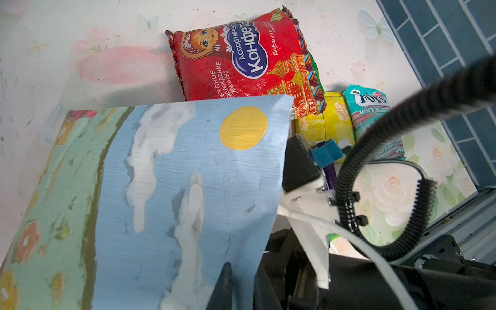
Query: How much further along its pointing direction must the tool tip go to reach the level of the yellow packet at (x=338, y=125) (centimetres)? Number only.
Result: 27.8
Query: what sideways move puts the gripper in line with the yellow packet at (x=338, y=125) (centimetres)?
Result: 19.1 to the right
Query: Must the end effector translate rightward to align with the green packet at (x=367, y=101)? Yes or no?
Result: Yes.
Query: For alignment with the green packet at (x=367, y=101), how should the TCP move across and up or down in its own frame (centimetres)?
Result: 26.2 to the right; 3.7 up
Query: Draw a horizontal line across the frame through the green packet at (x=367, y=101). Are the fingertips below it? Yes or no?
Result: Yes.
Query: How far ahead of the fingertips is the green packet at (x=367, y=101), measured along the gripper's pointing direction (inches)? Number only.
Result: 12.4
